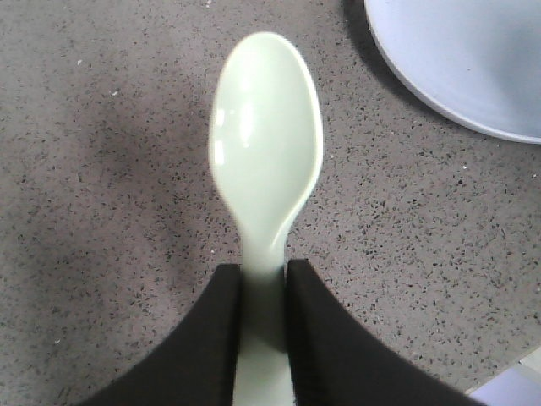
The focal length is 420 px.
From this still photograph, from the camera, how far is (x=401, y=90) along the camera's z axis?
307 mm

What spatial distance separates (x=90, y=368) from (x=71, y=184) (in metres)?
0.12

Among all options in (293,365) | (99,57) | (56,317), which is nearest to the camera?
(293,365)

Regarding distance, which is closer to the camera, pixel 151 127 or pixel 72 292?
pixel 72 292

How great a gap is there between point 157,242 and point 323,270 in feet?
0.35

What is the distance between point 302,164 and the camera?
0.388 ft

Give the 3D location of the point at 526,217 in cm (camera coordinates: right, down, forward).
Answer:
(17.8, 2.2, 27.9)

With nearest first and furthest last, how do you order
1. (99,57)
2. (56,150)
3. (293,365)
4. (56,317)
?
(293,365)
(56,317)
(56,150)
(99,57)

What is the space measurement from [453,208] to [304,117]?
0.20m

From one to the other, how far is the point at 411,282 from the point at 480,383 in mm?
67

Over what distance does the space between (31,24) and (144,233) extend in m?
0.19

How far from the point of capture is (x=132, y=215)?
27.3 centimetres

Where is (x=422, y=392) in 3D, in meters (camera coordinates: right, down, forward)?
(0.024, 0.030, 0.061)

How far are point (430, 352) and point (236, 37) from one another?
25.5 centimetres

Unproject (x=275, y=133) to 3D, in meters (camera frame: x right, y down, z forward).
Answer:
(0.005, -0.015, 0.120)

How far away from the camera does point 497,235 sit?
27.5 cm

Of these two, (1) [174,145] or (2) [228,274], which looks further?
(1) [174,145]

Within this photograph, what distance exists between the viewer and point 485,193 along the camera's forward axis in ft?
0.93

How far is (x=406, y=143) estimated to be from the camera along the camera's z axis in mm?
294

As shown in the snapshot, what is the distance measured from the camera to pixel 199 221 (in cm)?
27.3

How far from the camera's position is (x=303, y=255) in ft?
0.88

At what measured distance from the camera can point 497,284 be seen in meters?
0.27

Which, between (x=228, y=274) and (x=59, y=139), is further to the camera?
(x=59, y=139)
